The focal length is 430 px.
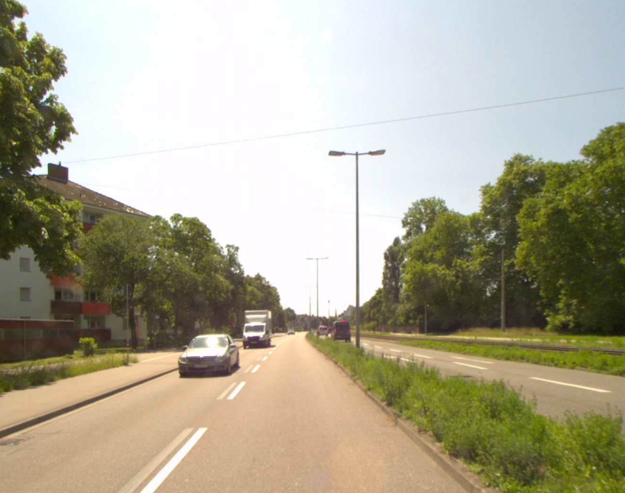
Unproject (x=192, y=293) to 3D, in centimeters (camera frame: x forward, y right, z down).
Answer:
(4089, -1165, 451)

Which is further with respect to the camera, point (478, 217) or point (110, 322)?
point (478, 217)

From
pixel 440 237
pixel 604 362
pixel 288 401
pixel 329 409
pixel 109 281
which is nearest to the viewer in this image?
pixel 329 409

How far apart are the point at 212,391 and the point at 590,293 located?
46656 millimetres

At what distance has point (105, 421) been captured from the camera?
776 cm

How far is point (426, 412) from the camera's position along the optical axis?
6.56 m

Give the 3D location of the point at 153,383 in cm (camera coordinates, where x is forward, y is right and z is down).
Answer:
(1350, -530, 450)

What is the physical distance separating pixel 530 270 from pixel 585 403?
50912 mm

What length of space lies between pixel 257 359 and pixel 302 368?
256 inches

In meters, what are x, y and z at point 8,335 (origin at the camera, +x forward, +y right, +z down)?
(22.28, -16.62, 4.79)

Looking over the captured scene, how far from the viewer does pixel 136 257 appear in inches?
1200

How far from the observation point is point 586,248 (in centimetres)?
4404

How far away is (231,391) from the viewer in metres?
11.1

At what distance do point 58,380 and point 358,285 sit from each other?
11387mm

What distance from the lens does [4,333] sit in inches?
826

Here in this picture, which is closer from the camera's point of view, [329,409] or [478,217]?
[329,409]

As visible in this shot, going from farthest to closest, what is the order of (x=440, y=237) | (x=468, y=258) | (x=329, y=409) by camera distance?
(x=440, y=237) > (x=468, y=258) > (x=329, y=409)

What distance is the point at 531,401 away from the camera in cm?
906

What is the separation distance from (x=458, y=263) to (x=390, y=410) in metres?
60.6

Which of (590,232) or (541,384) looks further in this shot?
(590,232)

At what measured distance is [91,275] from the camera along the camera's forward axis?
35.3m

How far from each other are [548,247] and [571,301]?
276 inches

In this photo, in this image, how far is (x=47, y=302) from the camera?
38826mm
